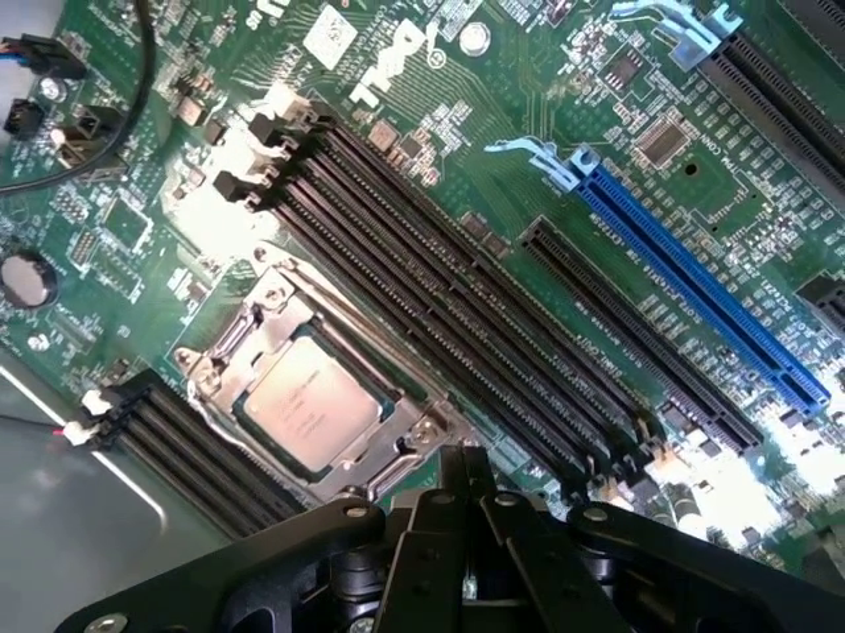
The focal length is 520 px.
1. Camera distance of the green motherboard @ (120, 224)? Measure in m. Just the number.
0.187
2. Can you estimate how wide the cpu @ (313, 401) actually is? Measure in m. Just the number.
0.038
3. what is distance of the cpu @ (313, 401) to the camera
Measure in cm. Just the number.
18.2
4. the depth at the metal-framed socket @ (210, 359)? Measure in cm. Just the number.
19.1
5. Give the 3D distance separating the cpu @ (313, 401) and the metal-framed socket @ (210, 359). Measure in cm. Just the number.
4.3
